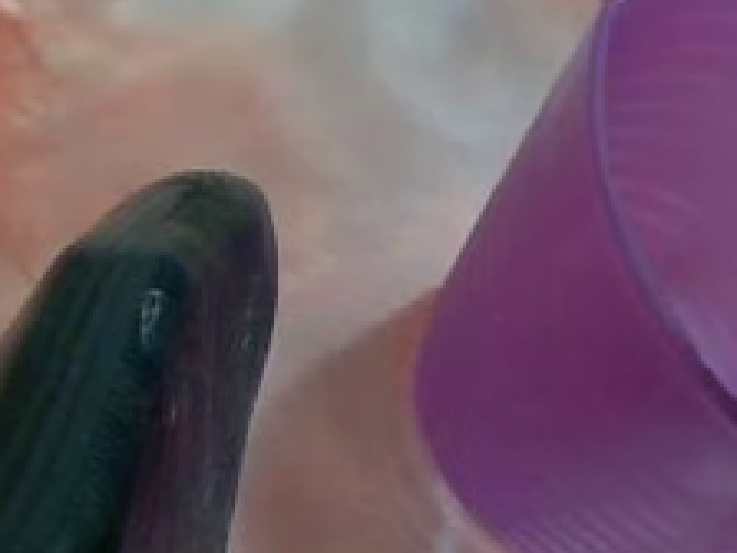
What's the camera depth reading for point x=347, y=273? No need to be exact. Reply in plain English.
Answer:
181 millimeters or so.
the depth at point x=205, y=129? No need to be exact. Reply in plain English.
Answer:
The camera is 183 millimeters from point x=205, y=129.
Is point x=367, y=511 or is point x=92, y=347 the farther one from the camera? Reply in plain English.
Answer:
It would be point x=367, y=511.
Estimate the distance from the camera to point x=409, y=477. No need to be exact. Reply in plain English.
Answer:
172 millimeters from the camera.
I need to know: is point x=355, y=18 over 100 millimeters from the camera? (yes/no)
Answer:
yes
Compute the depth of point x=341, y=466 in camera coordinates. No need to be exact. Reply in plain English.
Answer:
169 millimeters from the camera.
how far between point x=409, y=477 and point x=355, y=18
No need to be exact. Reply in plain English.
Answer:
Around 82 millimeters.
